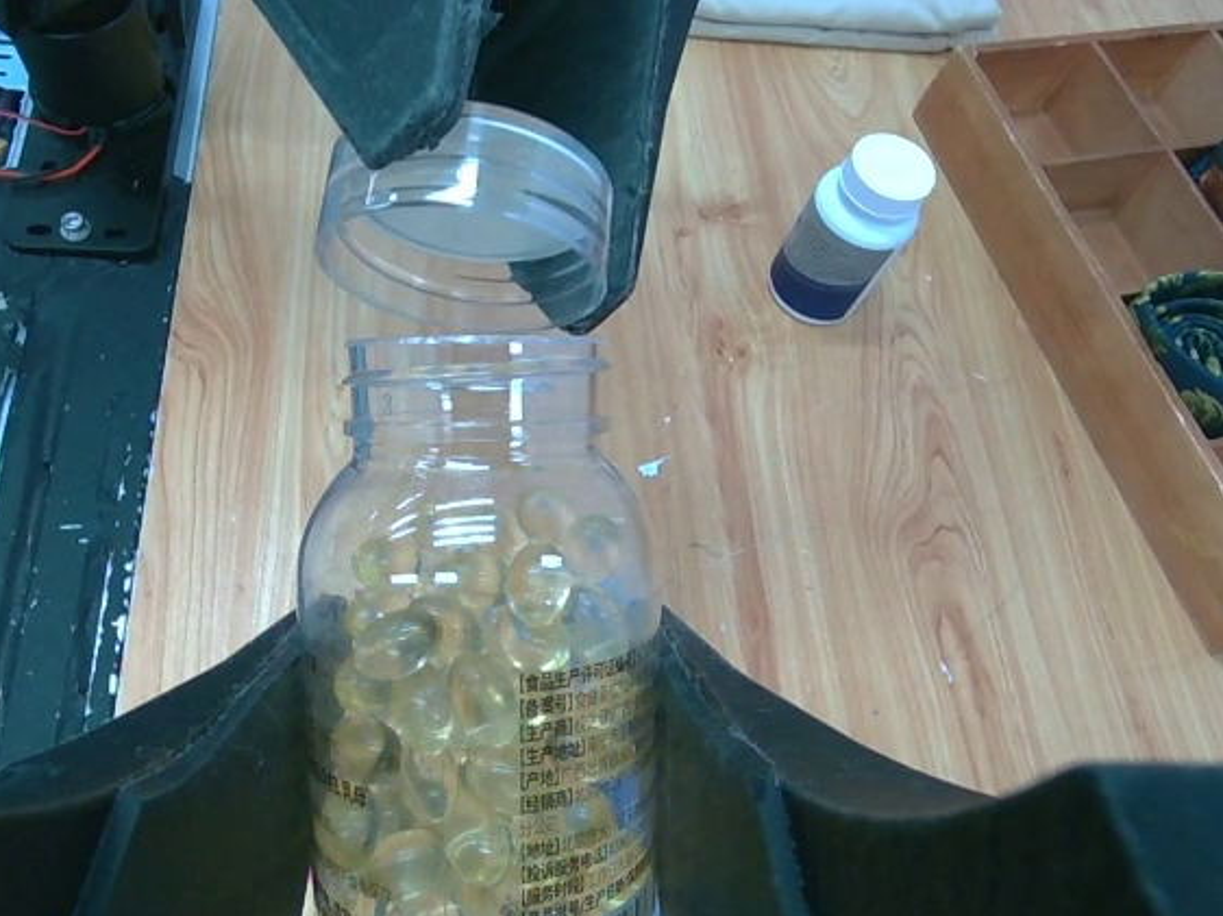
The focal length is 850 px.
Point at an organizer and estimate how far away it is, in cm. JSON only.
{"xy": [1108, 105], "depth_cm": 48.0}
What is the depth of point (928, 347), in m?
0.444
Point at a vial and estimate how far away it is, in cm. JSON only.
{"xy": [862, 214], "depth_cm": 37.8}
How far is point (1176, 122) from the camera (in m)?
0.508
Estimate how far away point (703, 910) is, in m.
0.091
